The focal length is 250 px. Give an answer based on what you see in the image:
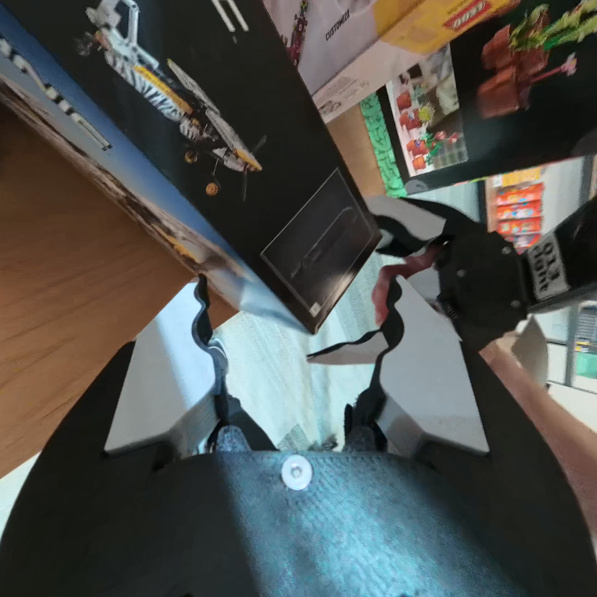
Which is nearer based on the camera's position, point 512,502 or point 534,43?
point 512,502

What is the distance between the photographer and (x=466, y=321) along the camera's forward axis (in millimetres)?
174

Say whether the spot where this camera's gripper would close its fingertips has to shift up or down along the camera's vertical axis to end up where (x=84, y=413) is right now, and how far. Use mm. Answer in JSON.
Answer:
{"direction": "down", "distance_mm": 45}

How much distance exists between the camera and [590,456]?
0.222 metres

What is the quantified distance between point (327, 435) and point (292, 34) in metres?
1.538

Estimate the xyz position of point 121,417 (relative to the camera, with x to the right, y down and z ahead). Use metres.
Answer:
(-0.044, 0.030, 0.063)

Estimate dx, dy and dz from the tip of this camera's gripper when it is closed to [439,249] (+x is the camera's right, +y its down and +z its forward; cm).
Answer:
(11.4, -2.4, 5.1)

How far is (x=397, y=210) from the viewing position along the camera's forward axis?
0.188m

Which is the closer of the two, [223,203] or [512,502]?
[512,502]

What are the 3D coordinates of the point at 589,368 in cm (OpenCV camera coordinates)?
(262.8, 63.7, 226.5)

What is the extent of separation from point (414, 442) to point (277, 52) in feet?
0.542

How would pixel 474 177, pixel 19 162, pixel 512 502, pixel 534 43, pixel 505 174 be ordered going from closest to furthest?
1. pixel 512 502
2. pixel 19 162
3. pixel 534 43
4. pixel 474 177
5. pixel 505 174

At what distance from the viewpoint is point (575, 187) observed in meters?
2.088

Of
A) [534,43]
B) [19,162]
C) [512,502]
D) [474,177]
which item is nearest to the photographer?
[512,502]

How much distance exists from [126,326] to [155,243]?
75 mm

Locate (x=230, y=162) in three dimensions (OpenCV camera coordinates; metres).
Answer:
(-0.030, -0.060, 0.111)

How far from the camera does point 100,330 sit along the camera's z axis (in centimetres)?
20.2

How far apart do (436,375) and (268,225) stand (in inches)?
3.78

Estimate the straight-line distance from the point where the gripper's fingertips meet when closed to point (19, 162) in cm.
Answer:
20.2

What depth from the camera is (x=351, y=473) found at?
4.9 cm

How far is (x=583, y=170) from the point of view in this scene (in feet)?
5.353

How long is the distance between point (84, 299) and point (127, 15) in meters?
0.182

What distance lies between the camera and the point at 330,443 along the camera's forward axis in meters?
1.405

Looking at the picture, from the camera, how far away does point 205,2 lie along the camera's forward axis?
98mm

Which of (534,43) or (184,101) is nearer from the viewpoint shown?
(184,101)

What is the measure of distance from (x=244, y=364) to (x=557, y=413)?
0.929m

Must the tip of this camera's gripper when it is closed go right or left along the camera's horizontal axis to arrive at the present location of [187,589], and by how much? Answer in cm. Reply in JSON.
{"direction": "left", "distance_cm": 1.6}
